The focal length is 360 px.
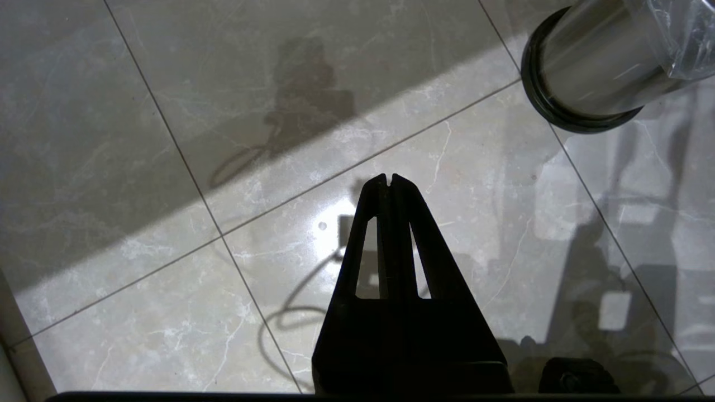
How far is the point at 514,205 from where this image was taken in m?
0.637

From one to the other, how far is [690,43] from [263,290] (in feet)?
2.074

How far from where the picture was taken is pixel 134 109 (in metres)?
0.652

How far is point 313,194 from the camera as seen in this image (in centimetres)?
64.1

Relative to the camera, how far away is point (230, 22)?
664 millimetres

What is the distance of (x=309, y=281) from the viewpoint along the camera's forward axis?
0.630 metres

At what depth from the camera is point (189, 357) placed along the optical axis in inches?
24.59

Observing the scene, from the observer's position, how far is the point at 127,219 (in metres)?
0.641

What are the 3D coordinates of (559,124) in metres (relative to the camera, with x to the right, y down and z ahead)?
(0.357, -0.146, 0.639)

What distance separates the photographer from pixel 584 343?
620 millimetres

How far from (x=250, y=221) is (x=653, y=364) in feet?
2.407

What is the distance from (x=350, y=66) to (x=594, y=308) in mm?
602

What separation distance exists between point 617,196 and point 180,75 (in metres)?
0.808

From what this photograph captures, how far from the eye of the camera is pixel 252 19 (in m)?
0.664

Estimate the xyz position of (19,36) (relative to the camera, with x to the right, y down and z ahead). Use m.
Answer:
(-0.617, -0.312, 0.665)

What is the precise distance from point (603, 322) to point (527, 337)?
134 mm

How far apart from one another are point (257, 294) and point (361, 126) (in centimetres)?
34.5

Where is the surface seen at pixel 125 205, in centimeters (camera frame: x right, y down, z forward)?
(-41.0, -0.3, 64.2)
